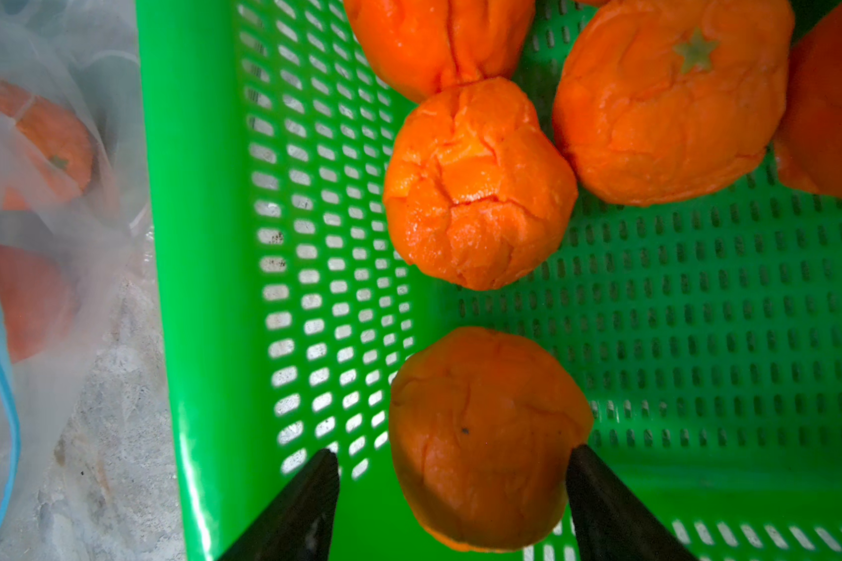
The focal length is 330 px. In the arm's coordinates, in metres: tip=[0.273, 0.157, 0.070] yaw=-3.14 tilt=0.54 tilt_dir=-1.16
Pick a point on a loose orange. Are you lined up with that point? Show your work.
Loose orange: pixel (480, 433)
Where the gripper would land: (447, 464)
Offset right in the image ≈ 0.009 m
Offset up in the image ≈ 0.010 m
Image right, in the arm's axes = (cos(yaw), sin(yaw)) = (cos(-3.14), sin(-3.14)) = (-1.000, -0.002)
Image up, in the arm's axes = (-sin(yaw), cos(yaw)) = (0.002, -1.000)
Move = offset right × image right + offset up × image up = 0.009 × (-1.000, -0.002) + 0.010 × (0.002, -1.000) = (-0.009, -0.010) m
Target = tip + move = (0.273, 0.157) + (-0.009, -0.010) = (0.264, 0.147) m
Length of the move = √((-0.009)² + (-0.010)²) = 0.013 m
Lined up (within 0.02 m)? 0.013 < 0.02, so yes
